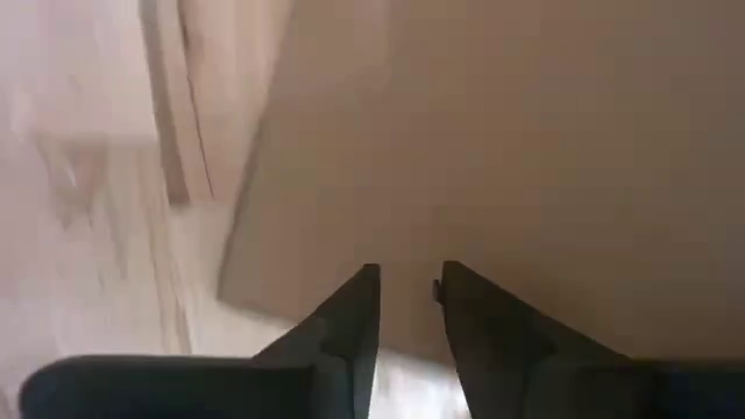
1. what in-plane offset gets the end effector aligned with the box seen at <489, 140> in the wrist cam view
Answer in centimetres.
2.6 to the right and 3.5 up
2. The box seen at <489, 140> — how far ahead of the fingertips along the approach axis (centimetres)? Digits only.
2.1
